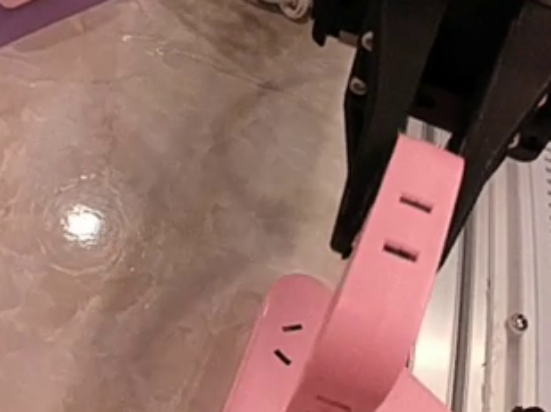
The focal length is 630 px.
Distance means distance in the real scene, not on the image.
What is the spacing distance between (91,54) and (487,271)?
252mm

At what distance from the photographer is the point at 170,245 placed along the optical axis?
28.5cm

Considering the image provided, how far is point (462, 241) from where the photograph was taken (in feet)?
1.10

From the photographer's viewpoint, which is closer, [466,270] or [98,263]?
[98,263]

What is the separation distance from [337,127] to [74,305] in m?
0.19

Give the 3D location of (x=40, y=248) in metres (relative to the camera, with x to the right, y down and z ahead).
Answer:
(-0.103, 0.020, 0.264)

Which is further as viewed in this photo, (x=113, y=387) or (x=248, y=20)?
(x=248, y=20)

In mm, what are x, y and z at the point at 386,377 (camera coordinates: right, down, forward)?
(20, 31, 111)

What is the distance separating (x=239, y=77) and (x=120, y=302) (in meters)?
0.16

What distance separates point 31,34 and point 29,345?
188 millimetres

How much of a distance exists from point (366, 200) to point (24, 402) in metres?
0.16

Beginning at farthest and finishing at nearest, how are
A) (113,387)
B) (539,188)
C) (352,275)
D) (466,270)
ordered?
(539,188), (466,270), (113,387), (352,275)

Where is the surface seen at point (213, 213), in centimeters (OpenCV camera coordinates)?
(-3.0, 0.4, 30.2)

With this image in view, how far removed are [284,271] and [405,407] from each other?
9.6cm

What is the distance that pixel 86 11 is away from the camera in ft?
1.19

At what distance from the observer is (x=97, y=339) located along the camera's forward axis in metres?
0.25

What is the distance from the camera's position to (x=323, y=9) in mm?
195

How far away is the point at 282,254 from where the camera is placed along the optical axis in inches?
11.83

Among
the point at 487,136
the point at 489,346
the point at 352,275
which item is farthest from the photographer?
the point at 489,346

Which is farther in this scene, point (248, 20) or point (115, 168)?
point (248, 20)

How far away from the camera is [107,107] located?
32.2 cm

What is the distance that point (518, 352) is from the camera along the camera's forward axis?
0.984 ft

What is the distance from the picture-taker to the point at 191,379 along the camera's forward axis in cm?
25.0
